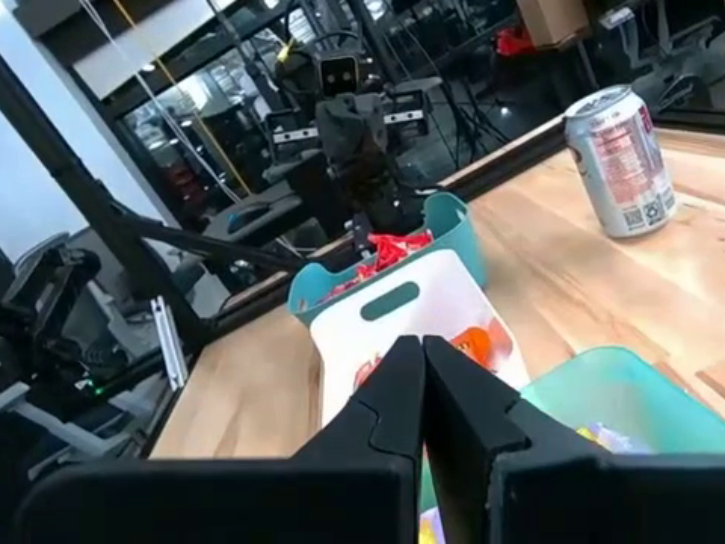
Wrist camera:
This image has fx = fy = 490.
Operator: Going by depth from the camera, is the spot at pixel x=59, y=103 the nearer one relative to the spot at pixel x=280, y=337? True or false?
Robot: false
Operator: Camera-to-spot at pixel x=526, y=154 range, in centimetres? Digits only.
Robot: 75.0
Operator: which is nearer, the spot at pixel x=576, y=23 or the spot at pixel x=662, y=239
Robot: spot at pixel x=662, y=239
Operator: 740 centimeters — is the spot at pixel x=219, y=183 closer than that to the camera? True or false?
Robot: true
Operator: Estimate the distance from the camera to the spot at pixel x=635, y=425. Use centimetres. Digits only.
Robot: 22.7
